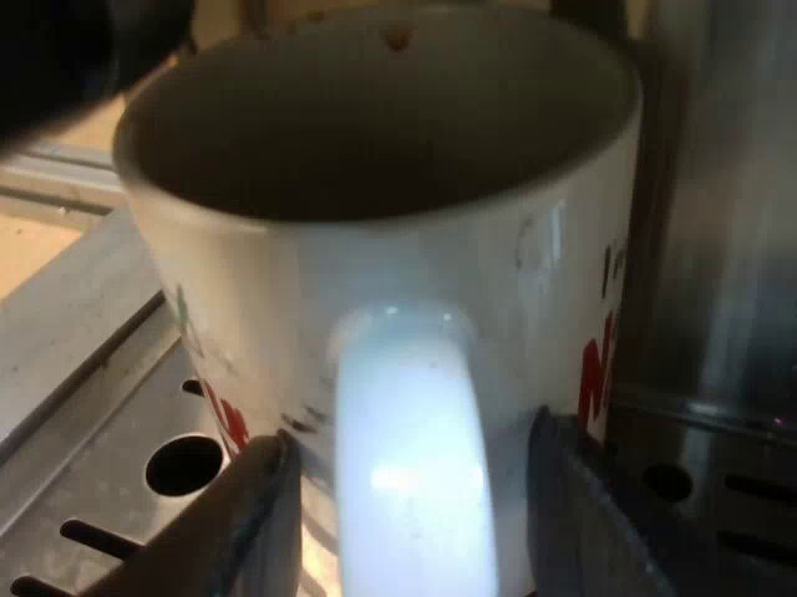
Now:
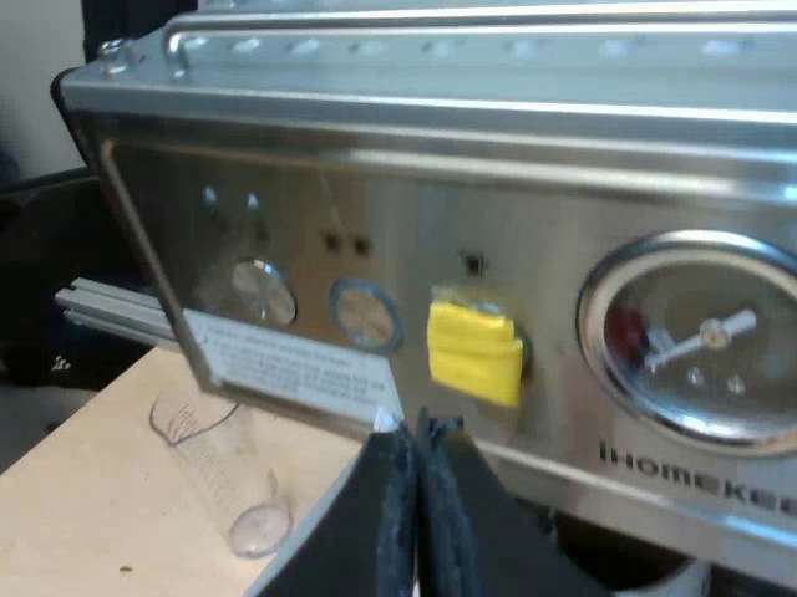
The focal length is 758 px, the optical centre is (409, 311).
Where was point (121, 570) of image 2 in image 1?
out of view
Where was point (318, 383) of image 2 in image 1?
out of view
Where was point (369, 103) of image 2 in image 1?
out of view
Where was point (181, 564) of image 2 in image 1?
out of view
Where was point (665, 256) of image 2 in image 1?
out of view
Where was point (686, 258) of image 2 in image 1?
out of view
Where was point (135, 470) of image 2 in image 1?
out of view
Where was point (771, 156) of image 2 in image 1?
out of view
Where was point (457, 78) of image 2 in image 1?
out of view
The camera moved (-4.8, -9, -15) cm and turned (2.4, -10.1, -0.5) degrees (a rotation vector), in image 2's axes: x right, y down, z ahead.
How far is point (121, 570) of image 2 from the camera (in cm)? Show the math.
Same point in image 1: out of view, so can't triangulate
Depth by eye ≈ 48.4 cm
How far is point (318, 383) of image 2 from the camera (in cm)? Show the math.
Same point in image 1: out of view, so can't triangulate
Depth by eye ≈ 20.0 cm
